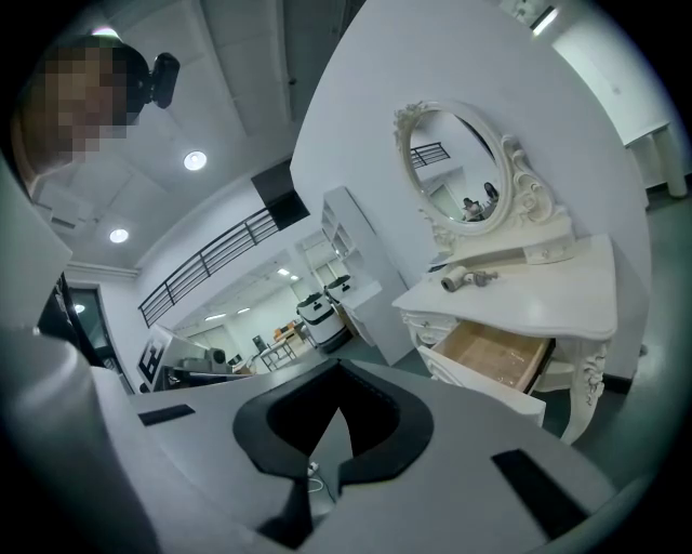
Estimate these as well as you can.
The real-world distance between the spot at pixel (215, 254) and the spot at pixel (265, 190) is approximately 2.08 m.
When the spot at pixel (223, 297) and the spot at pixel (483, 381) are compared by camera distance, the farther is the spot at pixel (223, 297).
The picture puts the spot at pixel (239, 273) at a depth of 3.40 m.
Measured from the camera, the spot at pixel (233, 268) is 3.38 m away.
